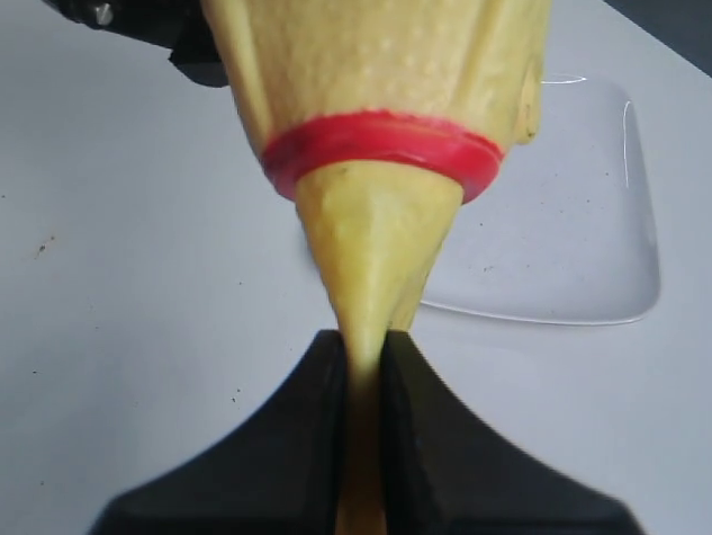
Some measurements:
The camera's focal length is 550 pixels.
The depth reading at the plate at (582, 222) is 40.7 cm.
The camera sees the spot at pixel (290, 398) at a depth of 8.7 cm.
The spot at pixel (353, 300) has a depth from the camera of 11.1 cm.
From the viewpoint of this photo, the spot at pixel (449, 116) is 10.7 cm away.
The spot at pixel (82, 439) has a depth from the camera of 32.6 cm.
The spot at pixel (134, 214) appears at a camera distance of 39.8 cm.
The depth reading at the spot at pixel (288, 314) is 36.7 cm.
